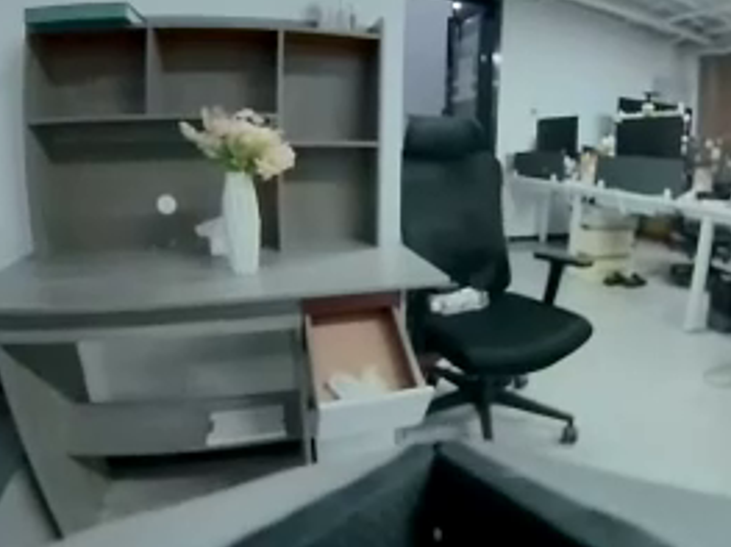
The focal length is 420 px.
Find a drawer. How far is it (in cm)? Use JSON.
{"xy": [357, 340], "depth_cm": 85.3}
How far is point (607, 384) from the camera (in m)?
1.70
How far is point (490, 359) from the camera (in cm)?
107.1
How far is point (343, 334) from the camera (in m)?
0.85
